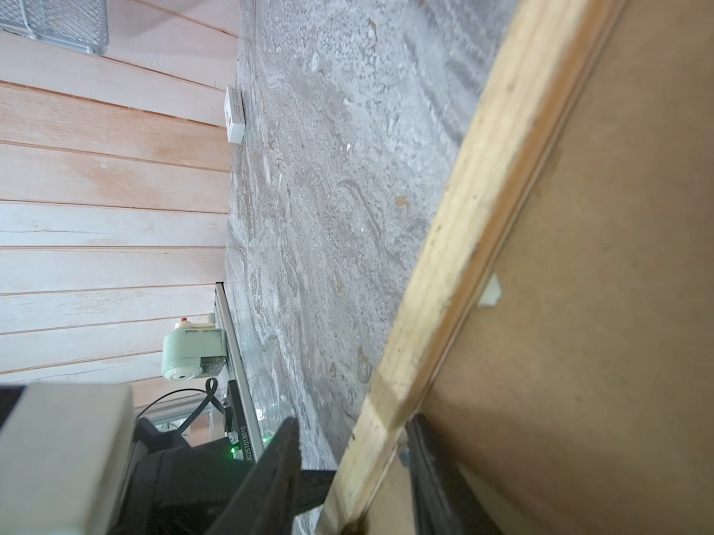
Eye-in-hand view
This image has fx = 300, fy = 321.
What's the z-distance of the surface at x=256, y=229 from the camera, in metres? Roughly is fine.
0.31
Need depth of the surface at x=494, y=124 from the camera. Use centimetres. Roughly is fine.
6
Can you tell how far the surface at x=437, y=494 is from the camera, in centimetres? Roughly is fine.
7
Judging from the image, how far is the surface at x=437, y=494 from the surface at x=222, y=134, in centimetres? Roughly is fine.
53
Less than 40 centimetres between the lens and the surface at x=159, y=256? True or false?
false
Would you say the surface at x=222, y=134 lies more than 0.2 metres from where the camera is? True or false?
true
